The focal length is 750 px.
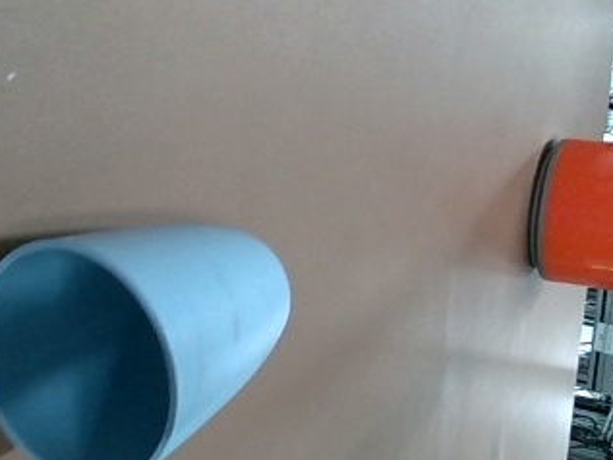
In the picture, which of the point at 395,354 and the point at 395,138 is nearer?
the point at 395,138

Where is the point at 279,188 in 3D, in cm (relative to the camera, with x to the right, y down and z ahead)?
(-1.4, -2.1, 38.8)

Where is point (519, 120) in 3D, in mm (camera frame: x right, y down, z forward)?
(220, -113, 790)

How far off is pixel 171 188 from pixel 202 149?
26 mm

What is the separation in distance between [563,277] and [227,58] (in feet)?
2.217

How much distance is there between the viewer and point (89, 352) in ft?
0.893

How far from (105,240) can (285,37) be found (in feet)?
0.625

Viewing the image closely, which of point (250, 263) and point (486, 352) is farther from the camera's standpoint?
point (486, 352)

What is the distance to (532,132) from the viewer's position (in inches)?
33.33

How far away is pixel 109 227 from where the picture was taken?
28.4cm

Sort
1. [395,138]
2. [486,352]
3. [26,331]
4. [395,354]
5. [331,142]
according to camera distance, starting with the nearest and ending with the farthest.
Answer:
[26,331] → [331,142] → [395,138] → [395,354] → [486,352]

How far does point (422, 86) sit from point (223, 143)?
246 mm

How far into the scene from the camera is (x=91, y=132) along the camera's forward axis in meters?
0.269

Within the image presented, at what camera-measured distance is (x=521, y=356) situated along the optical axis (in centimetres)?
94.7

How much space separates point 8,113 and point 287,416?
0.254 metres

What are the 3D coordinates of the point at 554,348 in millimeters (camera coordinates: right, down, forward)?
(372, 179, 1142)

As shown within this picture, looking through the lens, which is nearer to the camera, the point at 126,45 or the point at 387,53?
the point at 126,45

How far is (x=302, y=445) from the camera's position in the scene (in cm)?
45.1

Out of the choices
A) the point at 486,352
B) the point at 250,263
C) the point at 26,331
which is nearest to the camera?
the point at 26,331

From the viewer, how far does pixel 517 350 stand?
922mm

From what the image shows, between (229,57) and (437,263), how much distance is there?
339 mm

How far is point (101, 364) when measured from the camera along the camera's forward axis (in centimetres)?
27.4

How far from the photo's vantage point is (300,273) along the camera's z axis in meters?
0.421
